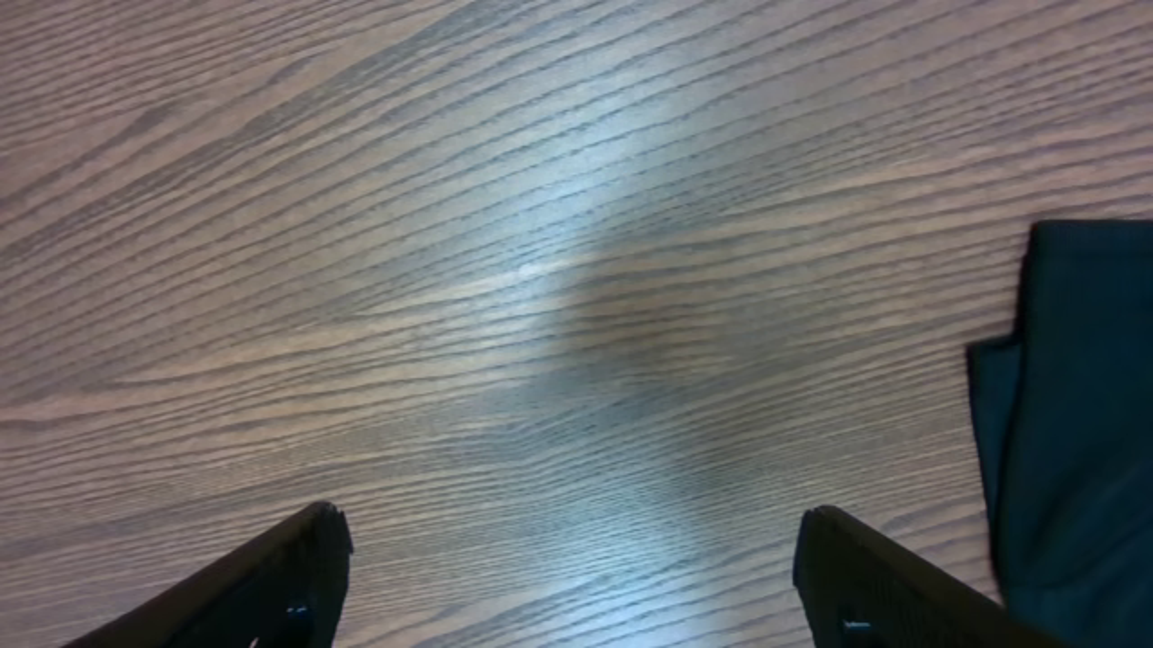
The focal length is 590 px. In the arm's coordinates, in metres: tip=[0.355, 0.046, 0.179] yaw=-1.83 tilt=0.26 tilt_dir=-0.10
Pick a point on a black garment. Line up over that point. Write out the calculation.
Black garment: at (1058, 377)
Going straight down, the gripper lands at: (589, 325)
Error right in the picture ~ 0.211 m
Error up in the picture ~ -0.019 m
Picture right, in the arm's axes = (cos(yaw), sin(yaw)) = (cos(-1.83), sin(-1.83)) = (-0.256, -0.967)
Picture up, in the arm's axes = (-sin(yaw), cos(yaw)) = (0.967, -0.256)
Move = error right * picture right + error up * picture up = 0.211 * (-0.256, -0.967) + (-0.019) * (0.967, -0.256) = (-0.072, -0.199) m
Target = tip + move = (0.355, 0.046) + (-0.072, -0.199) = (0.283, -0.153) m
Distance to move = sqrt((-0.072)**2 + (-0.199)**2) = 0.212 m
Lined up before the move (within 0.02 m)? 0.212 >= 0.02, so no
